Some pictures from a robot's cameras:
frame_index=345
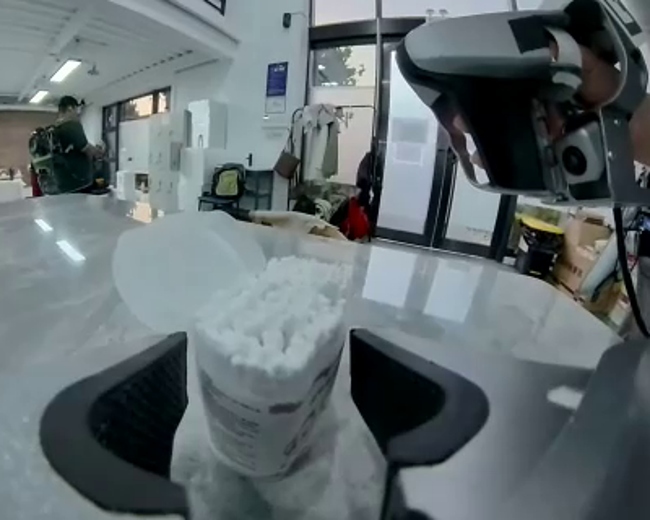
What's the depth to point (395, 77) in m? 2.5 metres
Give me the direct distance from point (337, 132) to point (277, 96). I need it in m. 1.1 metres
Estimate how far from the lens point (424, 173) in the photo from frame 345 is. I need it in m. 2.8 metres
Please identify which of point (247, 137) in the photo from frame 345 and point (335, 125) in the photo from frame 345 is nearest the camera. Point (335, 125) in the photo from frame 345
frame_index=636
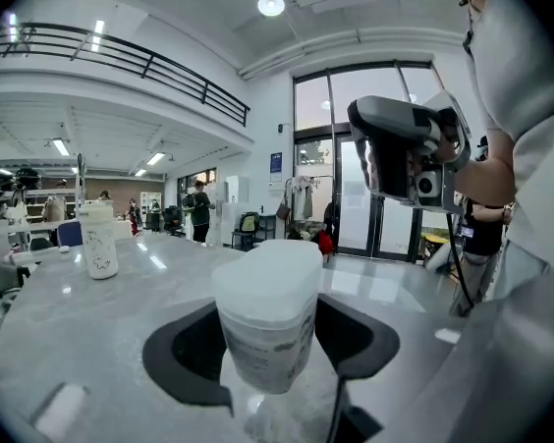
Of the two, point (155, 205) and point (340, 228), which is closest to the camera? Point (340, 228)
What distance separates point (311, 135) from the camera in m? 3.0 metres
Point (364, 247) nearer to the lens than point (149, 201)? Yes
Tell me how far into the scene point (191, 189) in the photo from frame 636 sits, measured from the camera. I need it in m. 5.2 metres
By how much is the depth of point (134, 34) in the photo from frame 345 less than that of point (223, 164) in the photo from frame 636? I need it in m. 2.4 metres
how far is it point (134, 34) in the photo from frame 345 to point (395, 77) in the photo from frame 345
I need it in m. 3.5 metres
